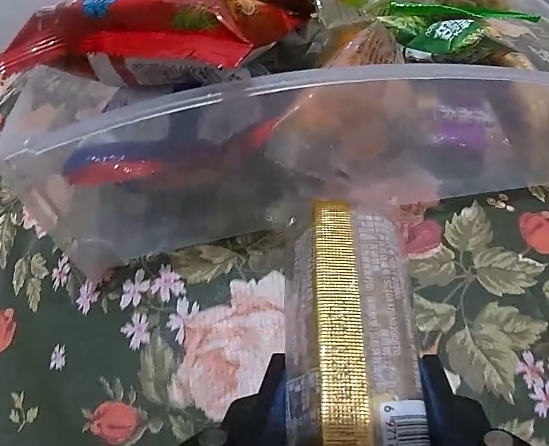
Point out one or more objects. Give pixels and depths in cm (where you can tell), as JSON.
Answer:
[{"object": "clear plastic bin", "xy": [421, 175]}, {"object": "gold strip", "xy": [358, 339], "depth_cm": 9.3}]

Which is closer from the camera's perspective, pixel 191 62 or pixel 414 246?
pixel 191 62

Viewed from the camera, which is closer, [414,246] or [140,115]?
[140,115]

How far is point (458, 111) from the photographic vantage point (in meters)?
0.114

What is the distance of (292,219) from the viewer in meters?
0.152

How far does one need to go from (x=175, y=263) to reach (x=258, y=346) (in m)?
0.049

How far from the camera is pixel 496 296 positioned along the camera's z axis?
0.126 m

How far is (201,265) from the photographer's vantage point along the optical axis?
14.9 centimetres

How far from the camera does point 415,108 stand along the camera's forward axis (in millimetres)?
111

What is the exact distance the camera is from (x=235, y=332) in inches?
5.15

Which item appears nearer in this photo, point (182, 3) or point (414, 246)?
point (182, 3)

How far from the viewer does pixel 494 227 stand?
0.148 meters

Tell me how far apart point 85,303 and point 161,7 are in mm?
116

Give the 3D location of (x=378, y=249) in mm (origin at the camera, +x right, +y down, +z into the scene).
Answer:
(30, 8, 111)

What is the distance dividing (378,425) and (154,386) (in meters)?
0.081

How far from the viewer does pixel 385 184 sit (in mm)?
143

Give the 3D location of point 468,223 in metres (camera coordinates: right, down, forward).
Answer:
(0.082, -0.001, 0.151)

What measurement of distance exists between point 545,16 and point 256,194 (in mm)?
192
